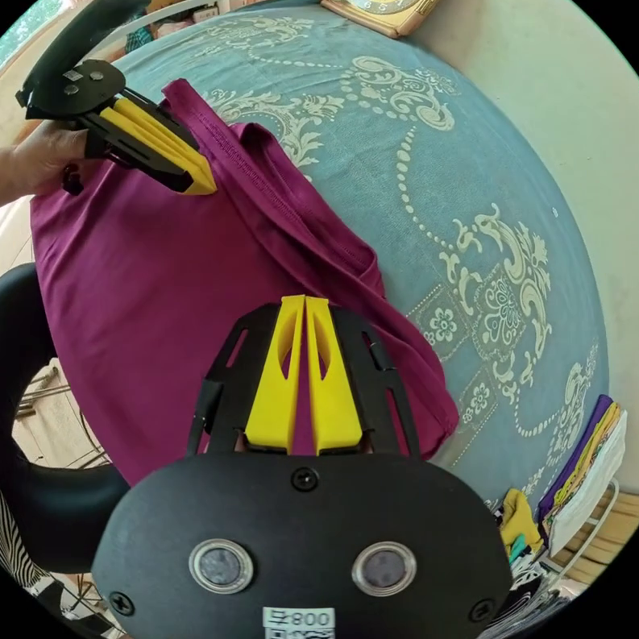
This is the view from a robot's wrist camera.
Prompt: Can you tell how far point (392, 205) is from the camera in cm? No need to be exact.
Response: about 25 cm

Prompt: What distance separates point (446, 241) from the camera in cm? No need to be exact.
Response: about 26 cm

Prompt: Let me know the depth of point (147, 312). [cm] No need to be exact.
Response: about 19 cm

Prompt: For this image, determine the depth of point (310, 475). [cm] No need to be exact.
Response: about 5 cm

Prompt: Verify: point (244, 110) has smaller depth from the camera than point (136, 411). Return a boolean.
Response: false

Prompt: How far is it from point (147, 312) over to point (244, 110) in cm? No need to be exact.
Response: about 30 cm

